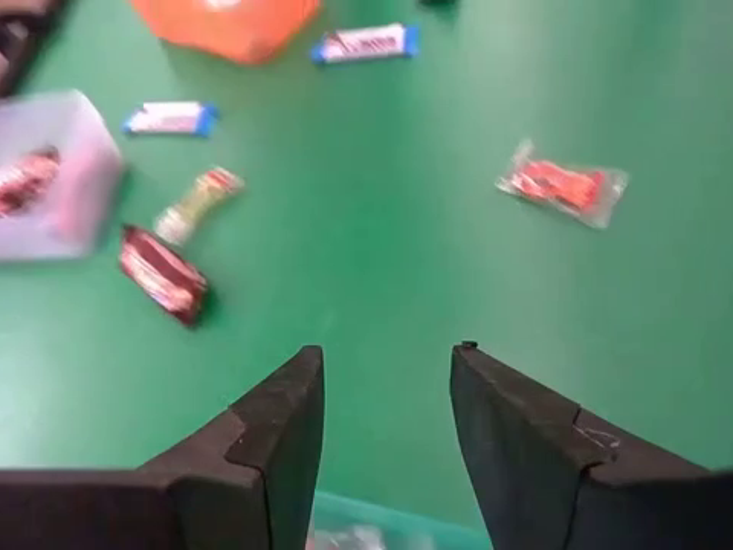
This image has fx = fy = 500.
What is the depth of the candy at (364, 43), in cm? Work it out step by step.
True size: about 9.3 cm
Edge pixels: (315, 47), (417, 39)
Size in pixels = sqrt((417 - 315)^2 + (47 - 39)^2) = 102 px
Distance = focal length * true size / size in pixels = 500 * 9.3 / 102 = 45.6 cm
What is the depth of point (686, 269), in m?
0.286
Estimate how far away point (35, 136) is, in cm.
44.5
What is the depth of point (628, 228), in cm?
30.7
